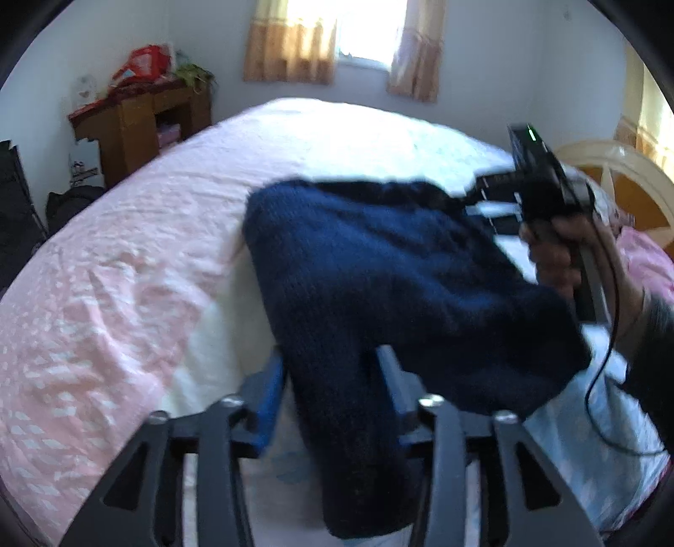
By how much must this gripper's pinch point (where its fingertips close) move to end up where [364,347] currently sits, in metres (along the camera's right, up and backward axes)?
(0.019, 0.003, -0.002)

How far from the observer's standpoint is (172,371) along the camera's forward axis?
0.134 m

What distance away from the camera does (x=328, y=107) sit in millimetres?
900

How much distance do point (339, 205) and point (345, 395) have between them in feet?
0.540

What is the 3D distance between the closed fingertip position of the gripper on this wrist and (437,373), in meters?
0.068

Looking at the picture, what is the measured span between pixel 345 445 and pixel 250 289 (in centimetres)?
13.7

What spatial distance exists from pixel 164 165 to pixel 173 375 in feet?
1.320

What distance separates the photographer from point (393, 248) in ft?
0.637

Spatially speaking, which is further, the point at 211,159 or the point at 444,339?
the point at 211,159

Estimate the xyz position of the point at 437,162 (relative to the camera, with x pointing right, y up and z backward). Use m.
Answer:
(0.260, 0.301, -0.530)

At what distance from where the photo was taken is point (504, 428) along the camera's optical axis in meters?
0.058

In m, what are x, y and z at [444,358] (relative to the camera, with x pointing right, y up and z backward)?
(0.071, -0.044, -0.142)

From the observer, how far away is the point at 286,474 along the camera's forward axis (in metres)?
0.109

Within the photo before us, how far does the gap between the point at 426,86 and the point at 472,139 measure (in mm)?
871

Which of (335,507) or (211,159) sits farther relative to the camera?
(211,159)

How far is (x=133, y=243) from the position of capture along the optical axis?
0.672 ft

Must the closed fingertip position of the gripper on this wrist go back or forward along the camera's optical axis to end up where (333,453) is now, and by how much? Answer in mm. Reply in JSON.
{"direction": "back", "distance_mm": 33}

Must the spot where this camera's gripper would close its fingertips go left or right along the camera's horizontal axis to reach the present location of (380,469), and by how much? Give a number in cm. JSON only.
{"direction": "right", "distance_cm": 2.3}

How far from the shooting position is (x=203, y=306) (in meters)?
0.174

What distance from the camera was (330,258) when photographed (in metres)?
0.162

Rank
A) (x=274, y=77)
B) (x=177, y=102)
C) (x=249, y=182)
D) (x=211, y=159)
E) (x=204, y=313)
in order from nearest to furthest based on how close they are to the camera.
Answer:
(x=204, y=313) < (x=249, y=182) < (x=211, y=159) < (x=177, y=102) < (x=274, y=77)

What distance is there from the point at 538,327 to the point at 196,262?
0.928 ft

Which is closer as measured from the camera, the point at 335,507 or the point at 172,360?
the point at 335,507

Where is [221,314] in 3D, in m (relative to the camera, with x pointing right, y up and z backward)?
(-0.077, -0.020, -0.173)

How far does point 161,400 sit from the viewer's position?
119 millimetres

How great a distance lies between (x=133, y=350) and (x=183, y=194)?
229 millimetres

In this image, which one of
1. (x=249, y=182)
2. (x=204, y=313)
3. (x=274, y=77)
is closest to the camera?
(x=204, y=313)
